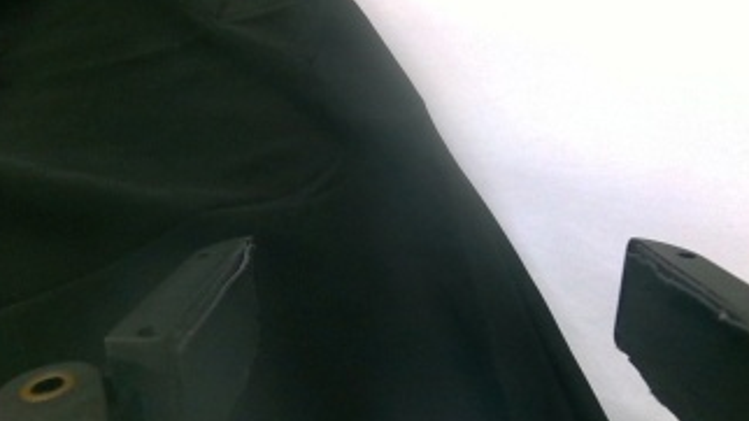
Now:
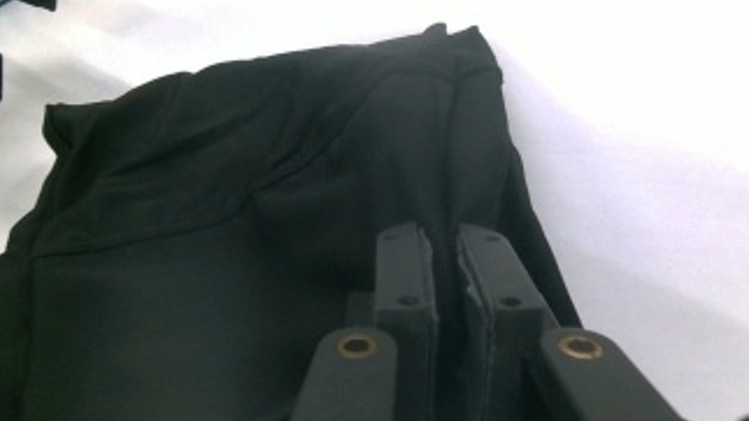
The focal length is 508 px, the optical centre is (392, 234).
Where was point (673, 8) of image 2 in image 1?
out of view
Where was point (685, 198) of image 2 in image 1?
[484, 3]
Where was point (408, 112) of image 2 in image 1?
out of view
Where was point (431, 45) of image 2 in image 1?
out of view
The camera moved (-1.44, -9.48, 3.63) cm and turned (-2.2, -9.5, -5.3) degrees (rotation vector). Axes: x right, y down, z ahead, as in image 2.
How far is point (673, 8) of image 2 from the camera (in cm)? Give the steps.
Same point in image 1: out of view, so can't triangulate
Depth ≈ 22.9 cm
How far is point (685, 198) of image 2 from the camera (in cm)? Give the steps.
Same point in image 1: (484, 3)
Lens distortion: small
Without the rotation = (484, 3) rotated by (2.2, 9.5, 5.3) degrees = (601, -19)
Shift in y = -19 − 198 = -217 px
Pixels from centre = -19 − 234 = -253 px
Depth = (focal length × move down − pixels from centre × move ahead) ÷ shift = (508 × (-9.48) − (-253) × 3.63) ÷ (-217) = (-4815.84 − (-918.39)) ÷ (-217) = -3897.45 ÷ (-217) = 18.0 cm
